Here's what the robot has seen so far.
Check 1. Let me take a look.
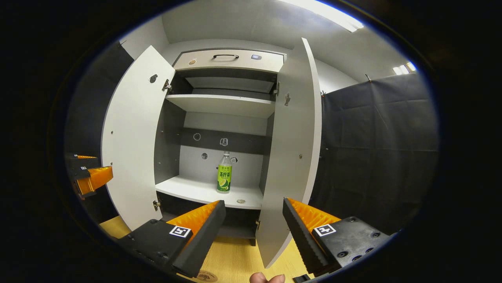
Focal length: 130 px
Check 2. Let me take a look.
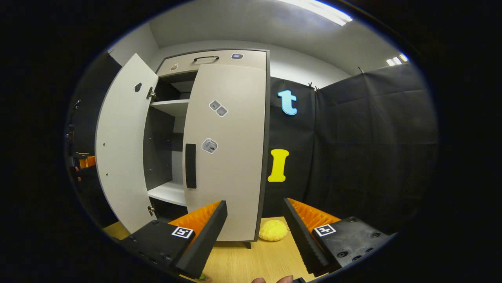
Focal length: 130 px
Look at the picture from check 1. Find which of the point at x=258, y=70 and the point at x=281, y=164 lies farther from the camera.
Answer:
The point at x=258, y=70 is further away.
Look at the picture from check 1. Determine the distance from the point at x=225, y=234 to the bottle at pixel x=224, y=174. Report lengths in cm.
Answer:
~31.6 centimetres
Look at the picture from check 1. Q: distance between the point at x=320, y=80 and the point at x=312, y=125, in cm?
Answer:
About 196.5 centimetres, straight-line.
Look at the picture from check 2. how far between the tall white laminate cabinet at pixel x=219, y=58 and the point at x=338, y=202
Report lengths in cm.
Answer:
Best guess: 127.4 centimetres.
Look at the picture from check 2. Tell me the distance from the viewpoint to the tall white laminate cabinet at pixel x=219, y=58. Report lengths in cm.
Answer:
It's about 40.3 centimetres away.
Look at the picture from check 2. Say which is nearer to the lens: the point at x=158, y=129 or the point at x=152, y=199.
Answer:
That's the point at x=152, y=199.
